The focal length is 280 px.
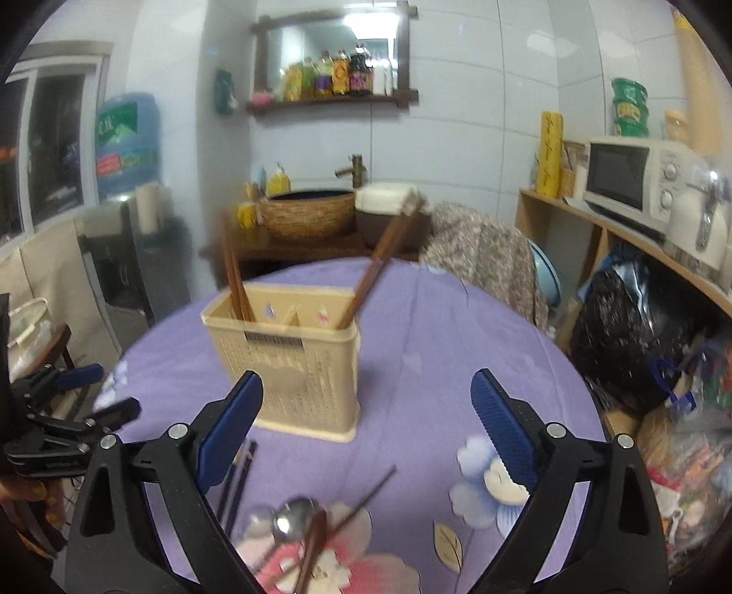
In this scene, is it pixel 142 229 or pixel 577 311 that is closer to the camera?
pixel 142 229

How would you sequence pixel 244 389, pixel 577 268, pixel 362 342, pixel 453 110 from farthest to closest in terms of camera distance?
pixel 453 110 → pixel 577 268 → pixel 362 342 → pixel 244 389

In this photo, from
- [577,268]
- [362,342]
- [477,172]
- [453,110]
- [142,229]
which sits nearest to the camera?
[362,342]

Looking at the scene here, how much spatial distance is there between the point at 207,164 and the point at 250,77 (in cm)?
55.8

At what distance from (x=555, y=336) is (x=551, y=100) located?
3.580 feet

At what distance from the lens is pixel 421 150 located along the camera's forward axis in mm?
1093

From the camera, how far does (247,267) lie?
1025 mm

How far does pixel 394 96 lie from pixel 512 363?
1074 mm

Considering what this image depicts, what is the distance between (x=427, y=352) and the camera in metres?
0.42

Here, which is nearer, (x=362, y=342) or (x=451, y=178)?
(x=362, y=342)

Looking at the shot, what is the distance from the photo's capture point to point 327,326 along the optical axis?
0.29 m

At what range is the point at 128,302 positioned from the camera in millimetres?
828

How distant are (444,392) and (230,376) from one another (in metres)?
0.26

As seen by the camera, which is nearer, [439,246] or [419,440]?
[419,440]

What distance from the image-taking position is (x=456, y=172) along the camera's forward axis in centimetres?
111.7

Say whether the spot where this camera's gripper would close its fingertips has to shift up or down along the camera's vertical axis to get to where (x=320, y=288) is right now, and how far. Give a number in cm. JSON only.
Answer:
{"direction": "up", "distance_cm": 5.0}

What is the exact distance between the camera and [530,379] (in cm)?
34.9

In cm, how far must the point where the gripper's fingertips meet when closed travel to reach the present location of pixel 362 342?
31.5

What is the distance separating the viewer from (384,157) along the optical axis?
112.7 cm

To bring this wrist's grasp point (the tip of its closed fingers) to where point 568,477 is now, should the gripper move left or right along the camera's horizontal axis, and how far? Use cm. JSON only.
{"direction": "right", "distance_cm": 4.9}

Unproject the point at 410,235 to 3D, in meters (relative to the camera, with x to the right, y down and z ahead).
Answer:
(0.127, -0.174, 0.799)

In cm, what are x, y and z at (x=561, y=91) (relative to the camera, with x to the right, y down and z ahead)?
(90.7, -95.0, 80.7)

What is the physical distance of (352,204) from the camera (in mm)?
914

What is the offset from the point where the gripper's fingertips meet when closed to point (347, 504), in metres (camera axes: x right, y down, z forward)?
(-0.020, 0.166, 0.087)

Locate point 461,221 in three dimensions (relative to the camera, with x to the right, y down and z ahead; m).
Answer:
(0.293, -0.228, 0.819)

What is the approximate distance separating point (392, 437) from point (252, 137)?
53.83 inches

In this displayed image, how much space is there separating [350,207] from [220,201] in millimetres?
568
